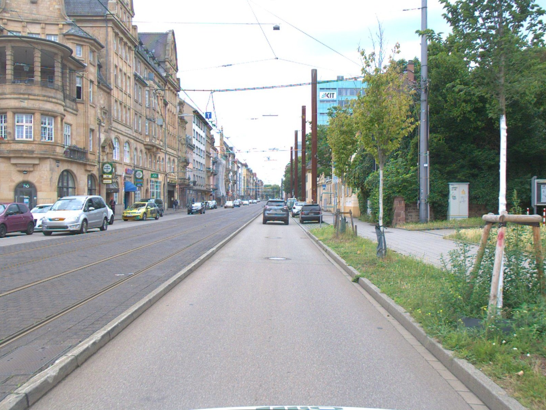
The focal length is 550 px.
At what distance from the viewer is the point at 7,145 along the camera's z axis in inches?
1525

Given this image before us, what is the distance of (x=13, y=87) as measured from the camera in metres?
38.7

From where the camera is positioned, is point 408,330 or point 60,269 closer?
point 408,330

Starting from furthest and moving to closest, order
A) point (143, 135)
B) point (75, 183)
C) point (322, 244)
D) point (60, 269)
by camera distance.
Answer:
point (143, 135)
point (75, 183)
point (322, 244)
point (60, 269)

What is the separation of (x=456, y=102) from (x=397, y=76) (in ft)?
54.6

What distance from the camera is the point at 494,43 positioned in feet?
21.4

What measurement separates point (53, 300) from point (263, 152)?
202 ft

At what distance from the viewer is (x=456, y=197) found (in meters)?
30.0

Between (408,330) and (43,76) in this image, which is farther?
(43,76)

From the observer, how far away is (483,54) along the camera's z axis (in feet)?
20.3

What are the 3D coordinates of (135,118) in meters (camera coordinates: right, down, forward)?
(-16.63, -10.01, 66.79)

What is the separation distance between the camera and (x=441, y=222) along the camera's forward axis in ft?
93.5

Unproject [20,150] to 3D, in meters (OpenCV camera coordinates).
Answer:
(-17.82, -3.69, 38.83)

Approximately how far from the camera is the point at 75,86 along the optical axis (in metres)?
46.1

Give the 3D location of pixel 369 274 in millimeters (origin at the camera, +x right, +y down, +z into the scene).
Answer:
(1970, 1353, 11250)

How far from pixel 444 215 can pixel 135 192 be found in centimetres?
4519

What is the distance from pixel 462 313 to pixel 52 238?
64.4ft

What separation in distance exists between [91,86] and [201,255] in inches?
1507

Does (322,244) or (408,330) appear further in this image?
(322,244)

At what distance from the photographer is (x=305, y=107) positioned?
69.0m

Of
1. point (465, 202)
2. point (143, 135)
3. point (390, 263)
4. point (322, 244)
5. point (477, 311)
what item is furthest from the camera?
point (143, 135)

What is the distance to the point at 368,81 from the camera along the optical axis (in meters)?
13.2

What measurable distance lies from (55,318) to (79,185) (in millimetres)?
41143
